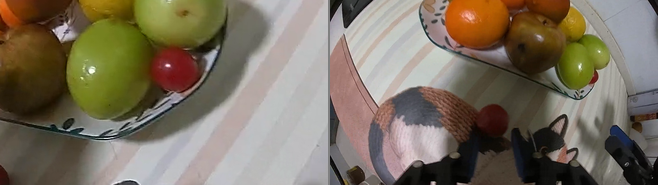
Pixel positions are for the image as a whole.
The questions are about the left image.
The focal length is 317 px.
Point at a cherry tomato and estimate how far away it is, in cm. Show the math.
Pixel: (174, 68)
Edge pixels: (151, 66), (200, 74)
Size in the image = √((200 - 151)² + (74 - 66)²) = 50 px
Physical size ≈ 2.8 cm
Depth = focal length · physical size / size in the image = 317 · 2.8 / 50 = 17.8 cm
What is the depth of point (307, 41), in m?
0.197
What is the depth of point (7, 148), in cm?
24.2
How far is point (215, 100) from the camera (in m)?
0.202
